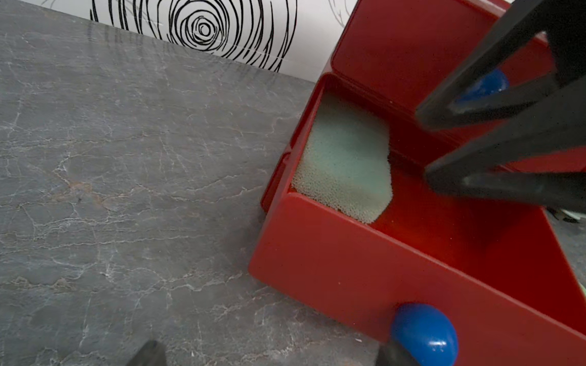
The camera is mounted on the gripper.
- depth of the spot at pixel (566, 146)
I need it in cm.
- 11.8 cm.
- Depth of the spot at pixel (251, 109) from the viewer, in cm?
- 46.0 cm.
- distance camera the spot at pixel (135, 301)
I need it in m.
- 0.237 m.
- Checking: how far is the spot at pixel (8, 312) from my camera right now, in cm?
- 20.1 cm.
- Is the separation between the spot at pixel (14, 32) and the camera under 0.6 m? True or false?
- True.
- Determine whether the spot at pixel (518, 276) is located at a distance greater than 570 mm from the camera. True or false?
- False.
